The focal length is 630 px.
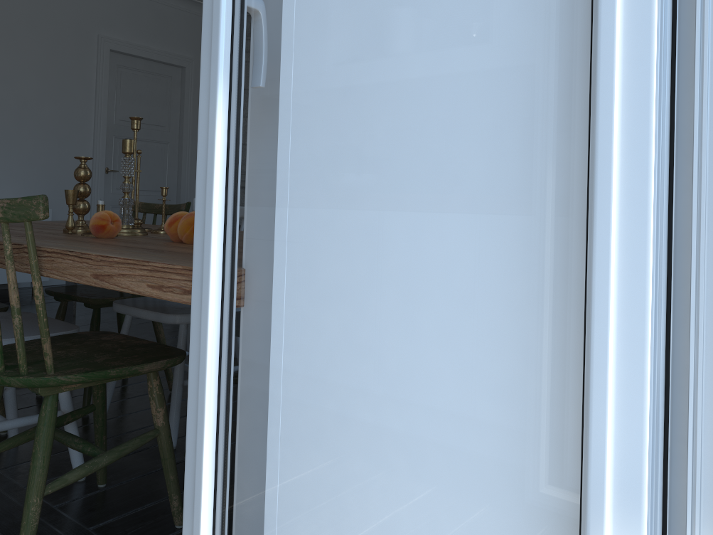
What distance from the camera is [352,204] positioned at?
1643 centimetres

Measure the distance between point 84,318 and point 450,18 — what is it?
45.5 feet

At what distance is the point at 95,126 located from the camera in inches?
240

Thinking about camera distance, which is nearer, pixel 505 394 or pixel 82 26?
pixel 82 26

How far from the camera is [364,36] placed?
15.6 metres

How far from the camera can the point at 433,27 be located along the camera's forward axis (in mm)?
15748

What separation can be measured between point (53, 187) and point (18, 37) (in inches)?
54.9

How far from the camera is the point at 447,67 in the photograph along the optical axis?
16084 millimetres

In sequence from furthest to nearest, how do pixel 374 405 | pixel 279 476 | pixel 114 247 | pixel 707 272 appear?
pixel 374 405 > pixel 279 476 > pixel 114 247 > pixel 707 272

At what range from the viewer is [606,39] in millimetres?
480

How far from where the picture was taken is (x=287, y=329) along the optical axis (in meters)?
15.8

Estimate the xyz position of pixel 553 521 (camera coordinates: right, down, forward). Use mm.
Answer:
(4611, 5882, 15460)

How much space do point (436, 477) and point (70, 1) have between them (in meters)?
13.4

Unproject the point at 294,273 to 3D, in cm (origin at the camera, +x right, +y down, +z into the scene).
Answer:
(-157, 14, 1598)

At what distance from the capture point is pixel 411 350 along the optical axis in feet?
54.2

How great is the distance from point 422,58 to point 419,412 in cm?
908

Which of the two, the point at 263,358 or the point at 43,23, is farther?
the point at 263,358

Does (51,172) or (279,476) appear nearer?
(51,172)

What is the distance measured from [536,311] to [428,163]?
15.7 ft

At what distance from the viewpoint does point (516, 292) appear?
16.7 meters

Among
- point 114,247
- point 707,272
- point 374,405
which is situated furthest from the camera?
point 374,405

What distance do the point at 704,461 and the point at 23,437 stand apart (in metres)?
1.62

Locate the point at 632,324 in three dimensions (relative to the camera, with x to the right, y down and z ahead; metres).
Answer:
(0.21, 0.04, 0.49)
